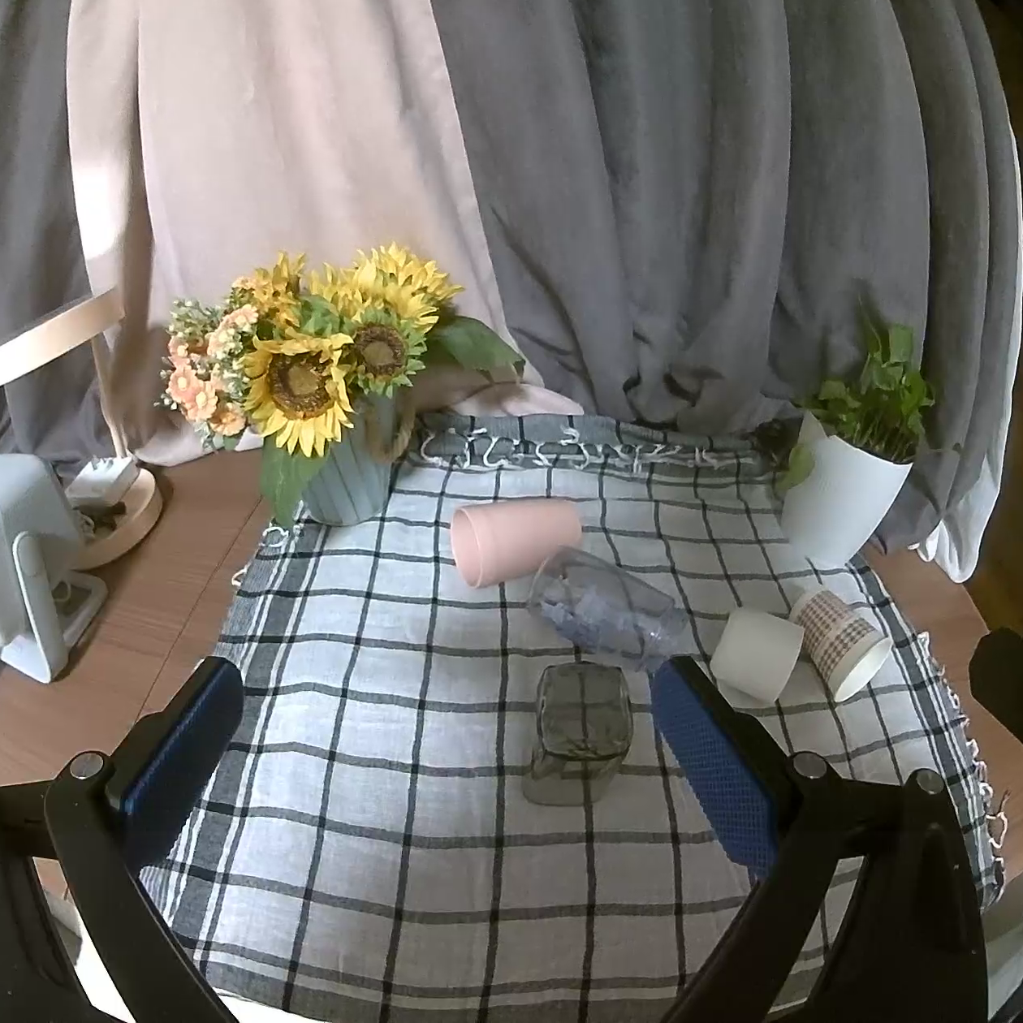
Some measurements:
[request] What's the grasp width for the pink cup @ (500,541), in centimetres?
[reply] 6.8 cm.
[request] Distance from camera: which is greater, the sunflower pot @ (351,485) or the white cup @ (757,654)?
[reply] The sunflower pot.
[request] From the image, estimate how long the pink cup @ (500,541) really is. In centimetres, please.
[reply] 12.0 cm.
